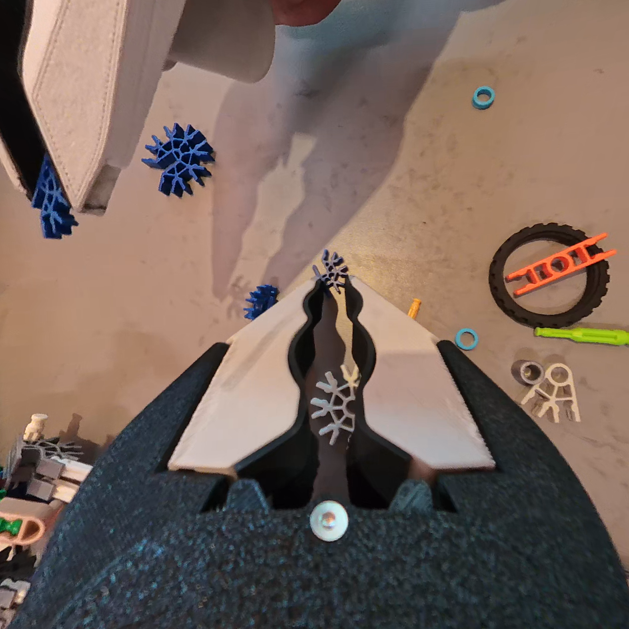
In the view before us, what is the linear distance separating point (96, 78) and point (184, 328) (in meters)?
0.119

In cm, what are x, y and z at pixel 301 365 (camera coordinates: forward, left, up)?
(10.3, 0.4, -1.6)

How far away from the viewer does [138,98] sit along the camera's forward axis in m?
0.071

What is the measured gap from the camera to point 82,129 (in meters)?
0.070

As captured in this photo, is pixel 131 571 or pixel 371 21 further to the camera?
pixel 371 21

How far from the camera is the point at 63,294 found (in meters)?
0.187

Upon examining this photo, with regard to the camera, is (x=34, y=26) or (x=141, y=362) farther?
(x=141, y=362)

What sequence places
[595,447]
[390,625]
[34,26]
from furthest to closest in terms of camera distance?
[595,447] > [34,26] > [390,625]

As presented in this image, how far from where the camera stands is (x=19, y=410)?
18.5cm

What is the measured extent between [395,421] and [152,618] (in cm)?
5.0

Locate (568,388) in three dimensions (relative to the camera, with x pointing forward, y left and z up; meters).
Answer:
(0.126, -0.105, -0.031)

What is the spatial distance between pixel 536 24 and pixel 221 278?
0.194m

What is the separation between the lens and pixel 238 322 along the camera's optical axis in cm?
16.4

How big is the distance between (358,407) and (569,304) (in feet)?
0.386

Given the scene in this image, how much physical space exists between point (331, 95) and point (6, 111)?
0.441 feet

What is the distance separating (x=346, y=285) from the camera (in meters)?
0.128

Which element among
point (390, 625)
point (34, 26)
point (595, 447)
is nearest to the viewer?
point (390, 625)

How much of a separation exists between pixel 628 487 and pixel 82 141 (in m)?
0.210

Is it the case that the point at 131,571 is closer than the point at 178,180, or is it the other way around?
the point at 131,571

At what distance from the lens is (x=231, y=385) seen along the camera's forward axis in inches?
3.24

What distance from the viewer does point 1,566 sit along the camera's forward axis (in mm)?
149

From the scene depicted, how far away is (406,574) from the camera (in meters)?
0.045

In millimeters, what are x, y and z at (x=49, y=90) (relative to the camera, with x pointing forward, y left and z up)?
(66, 51, 43)
